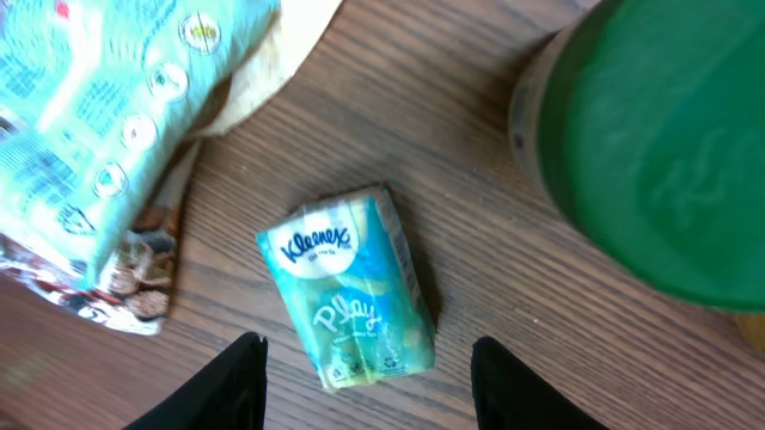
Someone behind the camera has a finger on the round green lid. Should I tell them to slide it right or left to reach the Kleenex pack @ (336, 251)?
Left.
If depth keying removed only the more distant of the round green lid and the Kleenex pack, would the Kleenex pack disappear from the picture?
Yes.
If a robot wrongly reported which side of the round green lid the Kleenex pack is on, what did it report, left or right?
Right.
